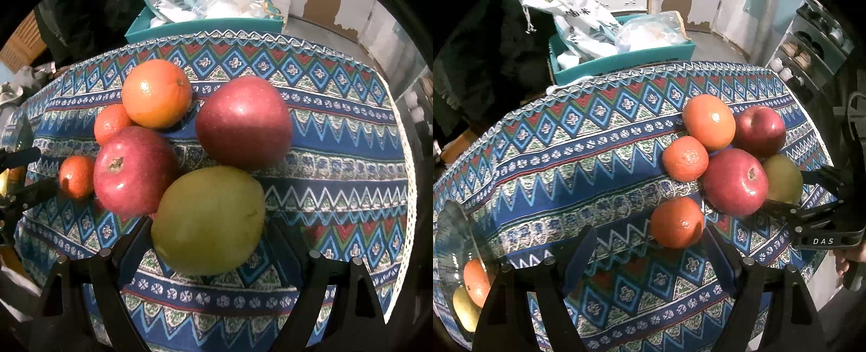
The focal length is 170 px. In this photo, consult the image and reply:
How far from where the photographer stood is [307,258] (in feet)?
0.213

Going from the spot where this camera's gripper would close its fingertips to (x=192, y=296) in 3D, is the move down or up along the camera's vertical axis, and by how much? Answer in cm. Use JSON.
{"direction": "down", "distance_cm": 6.7}

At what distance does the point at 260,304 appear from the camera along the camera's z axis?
10.8 centimetres

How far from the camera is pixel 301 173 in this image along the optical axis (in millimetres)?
139

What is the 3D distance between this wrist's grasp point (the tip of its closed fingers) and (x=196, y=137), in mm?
81

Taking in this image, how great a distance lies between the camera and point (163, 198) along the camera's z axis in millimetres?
101

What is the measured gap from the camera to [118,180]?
98mm

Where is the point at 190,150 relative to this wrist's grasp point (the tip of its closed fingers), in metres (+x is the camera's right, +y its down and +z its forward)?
(-0.019, -0.060, 0.029)

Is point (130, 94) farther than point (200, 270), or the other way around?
point (130, 94)

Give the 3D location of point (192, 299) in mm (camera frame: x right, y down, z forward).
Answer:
(-14, 106, 114)

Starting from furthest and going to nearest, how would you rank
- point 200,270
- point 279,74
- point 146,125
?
point 279,74, point 146,125, point 200,270

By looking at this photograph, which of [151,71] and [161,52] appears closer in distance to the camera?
[151,71]

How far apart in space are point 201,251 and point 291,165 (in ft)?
0.368

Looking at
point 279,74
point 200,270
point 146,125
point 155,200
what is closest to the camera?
point 200,270

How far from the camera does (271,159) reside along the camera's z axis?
10.3cm

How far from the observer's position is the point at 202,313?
0.351ft

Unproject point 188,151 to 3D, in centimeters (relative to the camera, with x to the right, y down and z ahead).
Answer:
(-2.0, -2.3, 15.8)

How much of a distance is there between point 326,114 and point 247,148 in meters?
0.129

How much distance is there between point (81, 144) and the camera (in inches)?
6.73

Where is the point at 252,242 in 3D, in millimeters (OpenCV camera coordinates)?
(25, 38, 88)

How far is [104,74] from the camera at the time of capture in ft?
0.608

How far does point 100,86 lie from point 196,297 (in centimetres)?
29.4

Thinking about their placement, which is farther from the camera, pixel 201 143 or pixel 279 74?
pixel 279 74

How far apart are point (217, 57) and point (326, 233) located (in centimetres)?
22.7

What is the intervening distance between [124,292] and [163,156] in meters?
0.137

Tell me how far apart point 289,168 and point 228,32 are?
193 millimetres

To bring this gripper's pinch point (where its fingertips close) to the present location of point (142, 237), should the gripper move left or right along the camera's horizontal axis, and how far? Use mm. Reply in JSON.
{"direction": "left", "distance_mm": 41}
